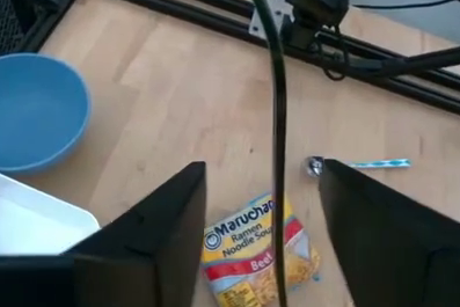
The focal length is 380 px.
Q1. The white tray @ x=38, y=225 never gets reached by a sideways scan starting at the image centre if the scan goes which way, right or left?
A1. right

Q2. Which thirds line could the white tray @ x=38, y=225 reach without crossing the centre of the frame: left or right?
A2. left

